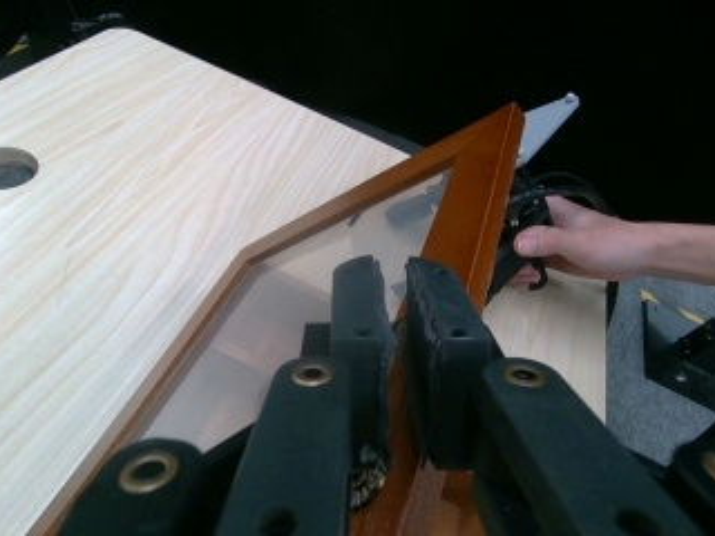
Input: Can you tell me whether the spot at (21, 311) or the spot at (77, 461) is closer to the camera? Use a full sentence.
Output: Of the spot at (21, 311) and the spot at (77, 461), the camera is closer to the spot at (77, 461).
Input: Is the spot at (3, 150) or is the spot at (240, 144) the farther one from the camera? Use a full sentence.
Output: For the spot at (3, 150) versus the spot at (240, 144), the deeper object is the spot at (240, 144).
Input: Camera distance of the spot at (195, 295)? Tell me briefly.
Output: The depth of the spot at (195, 295) is 0.353 metres.
Input: Which one is less deep in the scene, the spot at (146, 108) or the spot at (622, 233)? Use a full sentence.
Output: The spot at (146, 108) and the spot at (622, 233) differ in depth, and the closer of them is the spot at (622, 233).
Input: How far would I have to move to get from the spot at (622, 233) to the spot at (240, 144) in a straight line? Use a full sentence.
Output: The Euclidean distance from the spot at (622, 233) to the spot at (240, 144) measures 0.346 metres.
Input: Tell me the distance between the spot at (3, 150) and the spot at (146, 108). Use a full sentence.
Output: The spot at (146, 108) lies at a distance from the spot at (3, 150) of about 0.130 metres.
